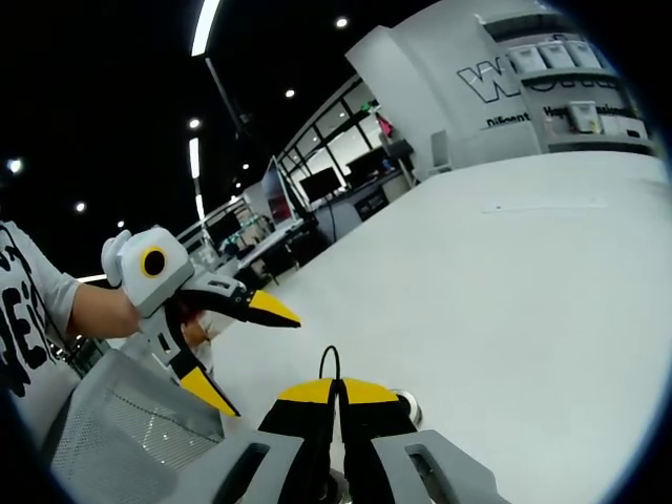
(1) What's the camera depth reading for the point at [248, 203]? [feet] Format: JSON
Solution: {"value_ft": 14.1}
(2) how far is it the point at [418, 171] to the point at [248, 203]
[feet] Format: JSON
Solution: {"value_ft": 11.5}
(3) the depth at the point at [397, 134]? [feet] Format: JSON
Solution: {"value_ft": 6.9}
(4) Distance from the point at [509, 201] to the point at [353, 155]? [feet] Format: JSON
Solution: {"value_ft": 11.5}
